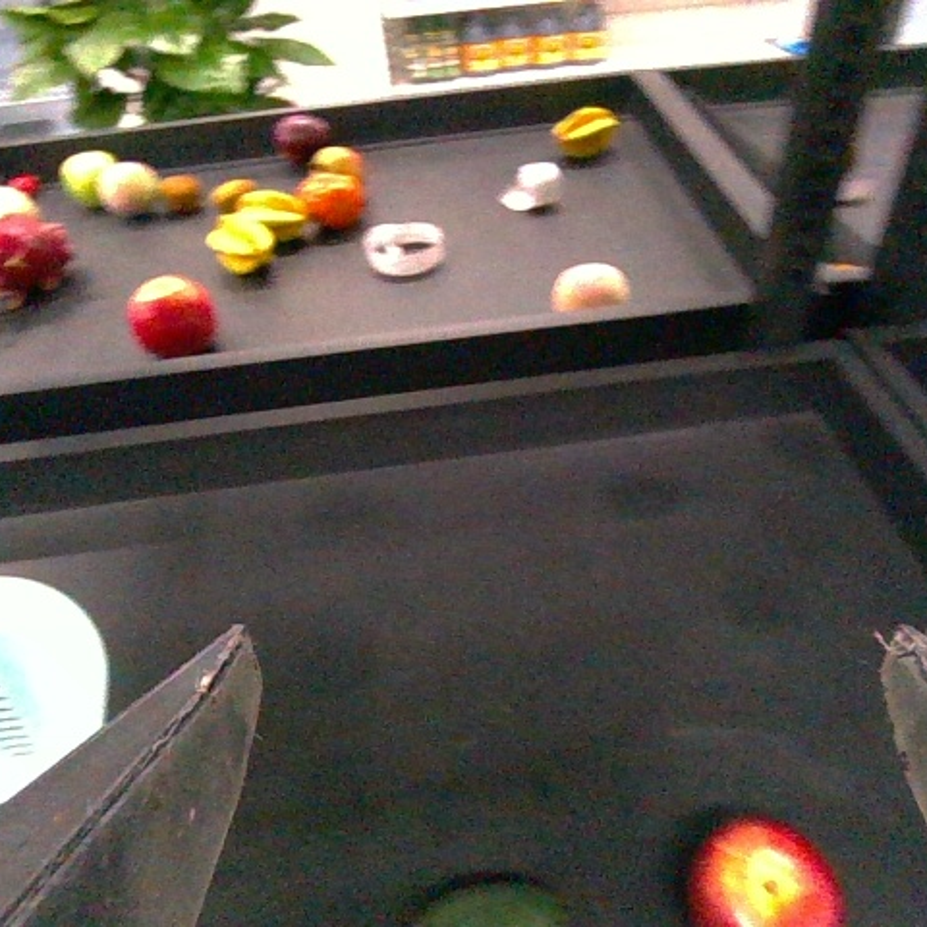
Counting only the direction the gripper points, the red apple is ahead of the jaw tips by 0.163 m.
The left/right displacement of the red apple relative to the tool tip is 0.133 m right.
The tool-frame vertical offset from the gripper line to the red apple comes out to 0.314 m down.
